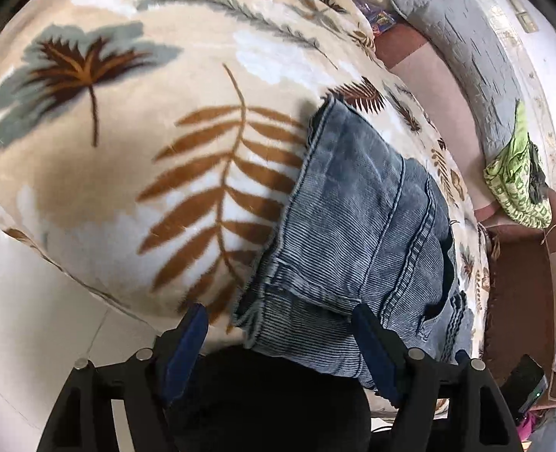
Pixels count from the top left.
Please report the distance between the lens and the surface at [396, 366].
about 60 millimeters
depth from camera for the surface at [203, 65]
about 136 millimeters
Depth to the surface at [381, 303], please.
about 135 millimeters
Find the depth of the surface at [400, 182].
about 149 millimeters
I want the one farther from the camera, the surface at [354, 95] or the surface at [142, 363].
the surface at [354, 95]
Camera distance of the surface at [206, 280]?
about 112 millimeters
